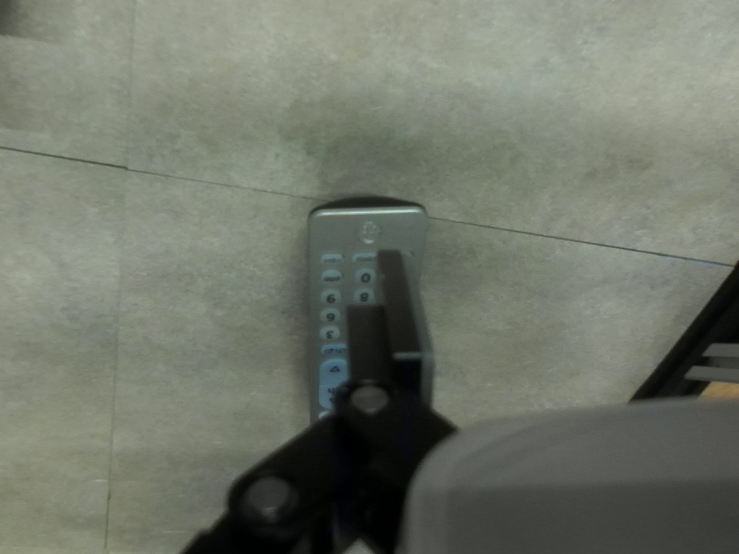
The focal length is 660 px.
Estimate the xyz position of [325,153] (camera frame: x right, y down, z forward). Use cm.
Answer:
(-1.8, -5.1, 27.0)

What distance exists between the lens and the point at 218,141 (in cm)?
26.1

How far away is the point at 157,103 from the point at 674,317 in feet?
0.937

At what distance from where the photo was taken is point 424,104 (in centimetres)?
26.0

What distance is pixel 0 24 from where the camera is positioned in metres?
0.221

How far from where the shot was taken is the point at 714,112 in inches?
10.96

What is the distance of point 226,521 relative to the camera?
9.6 centimetres

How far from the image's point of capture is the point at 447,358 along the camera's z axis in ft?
1.195

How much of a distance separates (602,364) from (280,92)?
0.245m

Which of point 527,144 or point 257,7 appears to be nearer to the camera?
point 257,7

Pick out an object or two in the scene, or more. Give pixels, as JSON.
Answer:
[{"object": "remote", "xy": [369, 238]}]

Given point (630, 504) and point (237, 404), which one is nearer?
point (630, 504)

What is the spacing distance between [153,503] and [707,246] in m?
0.366

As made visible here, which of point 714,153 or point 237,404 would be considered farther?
point 237,404

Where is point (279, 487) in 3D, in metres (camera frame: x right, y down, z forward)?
(-0.013, 0.030, 0.096)

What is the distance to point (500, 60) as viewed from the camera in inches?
9.92

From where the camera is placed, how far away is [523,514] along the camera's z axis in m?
0.071

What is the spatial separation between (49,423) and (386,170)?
24.3cm
